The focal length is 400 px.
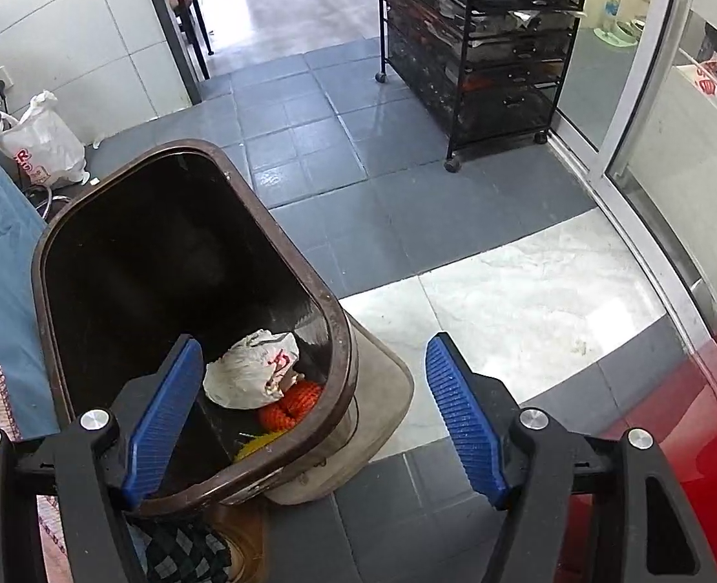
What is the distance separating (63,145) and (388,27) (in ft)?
3.624

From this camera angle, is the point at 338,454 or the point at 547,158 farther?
the point at 547,158

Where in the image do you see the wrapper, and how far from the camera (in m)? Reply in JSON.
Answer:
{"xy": [254, 363], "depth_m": 0.477}

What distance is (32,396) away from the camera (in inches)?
7.41

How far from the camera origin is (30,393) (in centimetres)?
18.8

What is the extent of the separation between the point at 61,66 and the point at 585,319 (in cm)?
162.7

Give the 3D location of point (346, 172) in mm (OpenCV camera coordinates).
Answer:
(-28, -305, 988)

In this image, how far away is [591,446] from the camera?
7.5 cm

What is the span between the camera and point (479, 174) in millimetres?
965

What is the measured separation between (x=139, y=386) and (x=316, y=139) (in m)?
1.075

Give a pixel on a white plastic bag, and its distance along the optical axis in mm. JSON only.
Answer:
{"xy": [41, 147], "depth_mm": 864}

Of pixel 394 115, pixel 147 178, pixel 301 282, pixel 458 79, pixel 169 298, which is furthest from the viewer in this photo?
pixel 394 115

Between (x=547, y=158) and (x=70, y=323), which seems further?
(x=547, y=158)

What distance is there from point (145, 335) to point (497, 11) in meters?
0.835

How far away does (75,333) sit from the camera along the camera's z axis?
28.2 cm

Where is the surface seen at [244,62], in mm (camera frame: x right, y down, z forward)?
(-512, -1048, 1556)

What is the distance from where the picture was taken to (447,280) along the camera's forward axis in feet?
2.728

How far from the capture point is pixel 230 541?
1.581ft

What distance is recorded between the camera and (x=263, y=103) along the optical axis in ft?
3.831
